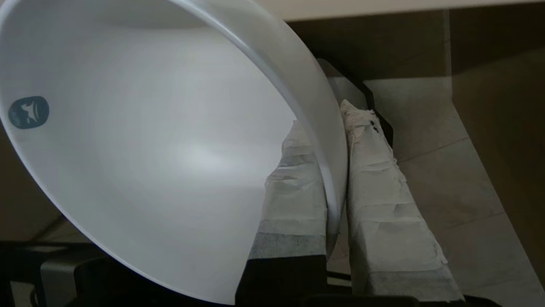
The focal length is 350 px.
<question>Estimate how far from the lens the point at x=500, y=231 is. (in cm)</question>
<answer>122.1 cm</answer>
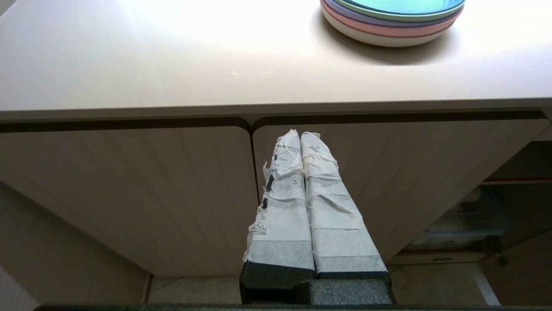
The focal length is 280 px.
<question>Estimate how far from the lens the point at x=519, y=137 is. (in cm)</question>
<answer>39.0 cm</answer>
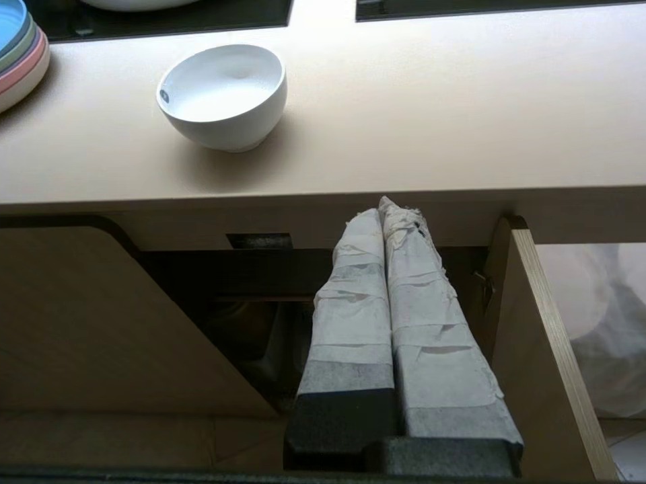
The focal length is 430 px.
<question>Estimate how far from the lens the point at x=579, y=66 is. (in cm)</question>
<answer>40.7 cm</answer>
